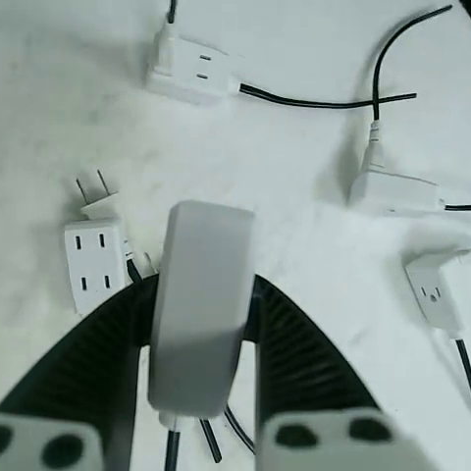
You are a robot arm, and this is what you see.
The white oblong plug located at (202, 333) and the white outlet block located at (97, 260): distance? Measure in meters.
0.126 meters
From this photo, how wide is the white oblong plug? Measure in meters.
0.024 meters
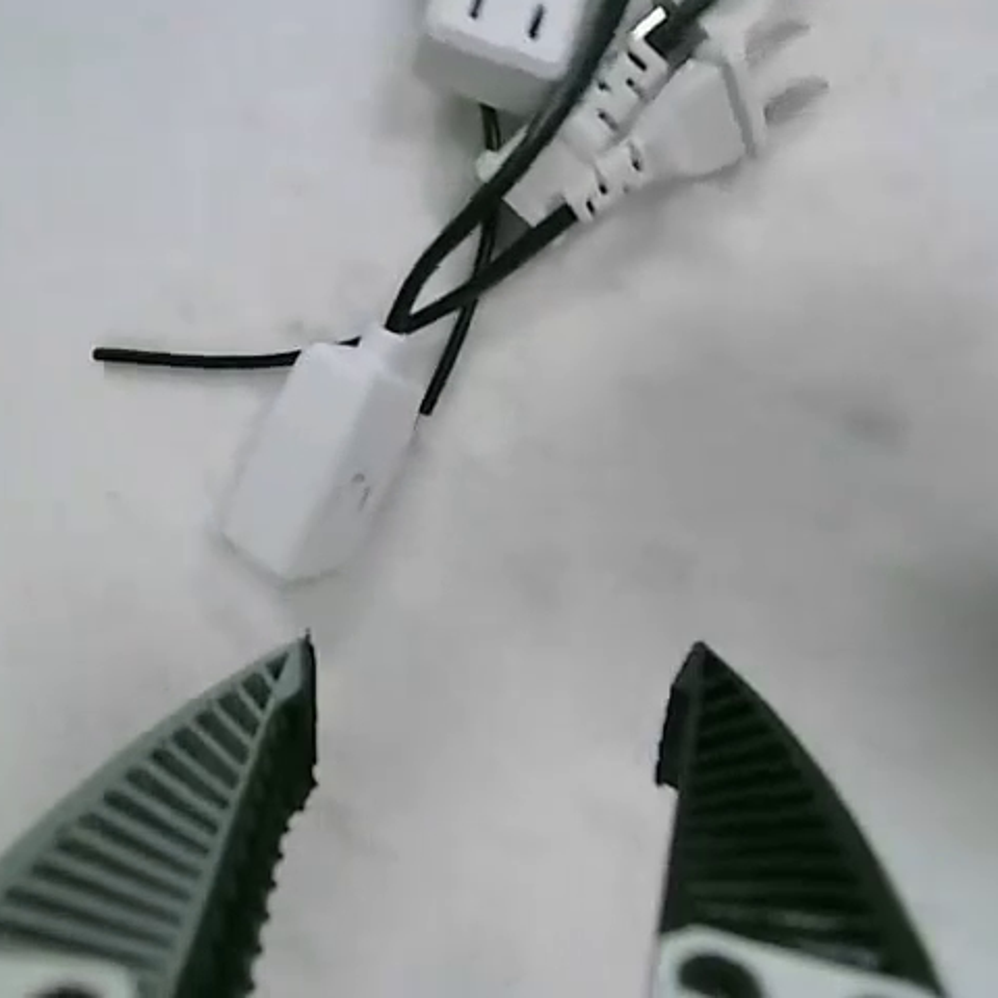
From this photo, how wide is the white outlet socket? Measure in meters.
0.034 meters
